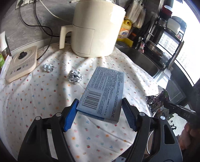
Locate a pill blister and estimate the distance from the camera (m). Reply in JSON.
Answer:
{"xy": [48, 67], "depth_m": 0.216}

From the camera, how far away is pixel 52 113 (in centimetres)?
15.2

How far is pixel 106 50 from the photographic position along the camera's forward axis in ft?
1.090

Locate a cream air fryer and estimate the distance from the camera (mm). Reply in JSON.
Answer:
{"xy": [96, 28], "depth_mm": 227}

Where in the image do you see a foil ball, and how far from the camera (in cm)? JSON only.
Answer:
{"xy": [74, 77], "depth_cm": 20.1}

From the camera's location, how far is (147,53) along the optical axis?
1.877 feet

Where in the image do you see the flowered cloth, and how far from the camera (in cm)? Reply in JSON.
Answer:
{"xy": [37, 99], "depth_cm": 15.9}

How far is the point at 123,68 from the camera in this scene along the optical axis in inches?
13.17

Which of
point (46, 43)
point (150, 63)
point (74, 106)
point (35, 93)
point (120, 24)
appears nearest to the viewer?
point (74, 106)

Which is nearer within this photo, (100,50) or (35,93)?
(35,93)

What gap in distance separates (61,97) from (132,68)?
11.94 inches

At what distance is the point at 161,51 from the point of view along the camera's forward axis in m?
0.478

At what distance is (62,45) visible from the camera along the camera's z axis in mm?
295

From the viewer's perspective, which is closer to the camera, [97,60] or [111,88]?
[111,88]

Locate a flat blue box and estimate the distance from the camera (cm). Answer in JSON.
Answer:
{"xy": [104, 89], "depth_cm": 12.5}

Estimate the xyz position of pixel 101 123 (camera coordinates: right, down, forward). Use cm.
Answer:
(0.4, 10.8, 16.7)

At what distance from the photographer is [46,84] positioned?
197 millimetres

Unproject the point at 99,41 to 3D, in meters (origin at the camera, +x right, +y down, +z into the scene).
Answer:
(0.000, -0.150, 0.277)

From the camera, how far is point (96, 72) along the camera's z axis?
0.505ft

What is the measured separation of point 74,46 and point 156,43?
888mm

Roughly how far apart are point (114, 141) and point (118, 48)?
1.803 ft

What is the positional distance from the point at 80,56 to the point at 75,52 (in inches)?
1.27
